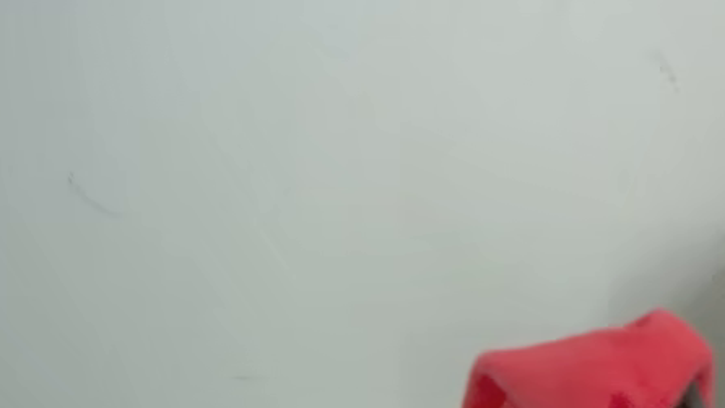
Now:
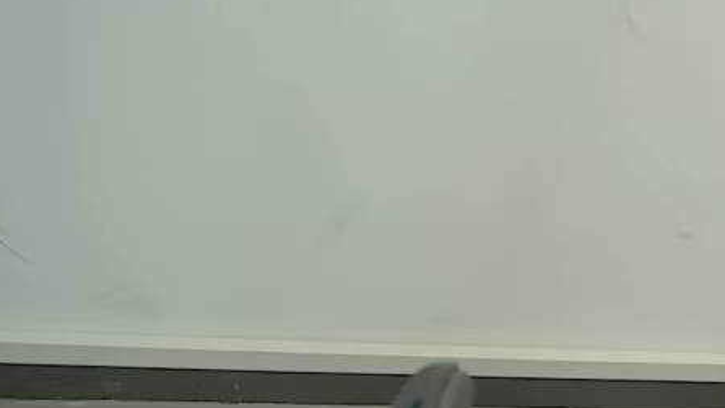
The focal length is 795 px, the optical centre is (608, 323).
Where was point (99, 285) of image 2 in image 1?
out of view
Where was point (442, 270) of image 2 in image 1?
out of view
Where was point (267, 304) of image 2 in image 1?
out of view
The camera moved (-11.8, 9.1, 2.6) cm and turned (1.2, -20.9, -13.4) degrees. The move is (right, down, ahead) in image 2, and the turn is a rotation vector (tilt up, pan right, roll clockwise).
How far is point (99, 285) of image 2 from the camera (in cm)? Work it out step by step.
Match in image 1: out of view, so can't triangulate
Depth by eye ~ 64.0 cm
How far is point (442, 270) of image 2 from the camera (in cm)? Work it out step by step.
Match in image 1: out of view, so can't triangulate
Depth by eye ~ 66.6 cm
